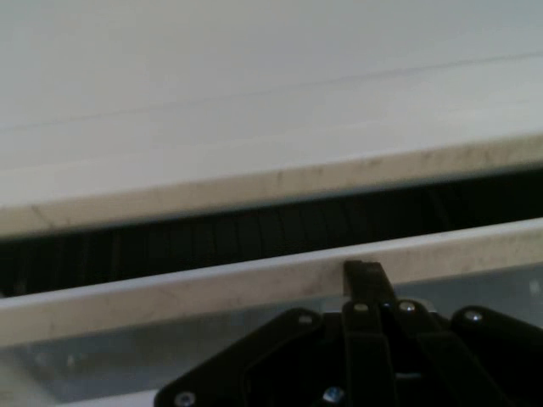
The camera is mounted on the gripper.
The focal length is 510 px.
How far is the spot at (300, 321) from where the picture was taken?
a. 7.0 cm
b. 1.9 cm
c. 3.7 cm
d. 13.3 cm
d
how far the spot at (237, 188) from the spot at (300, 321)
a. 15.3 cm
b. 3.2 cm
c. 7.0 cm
c
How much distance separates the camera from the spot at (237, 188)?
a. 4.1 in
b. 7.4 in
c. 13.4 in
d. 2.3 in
b
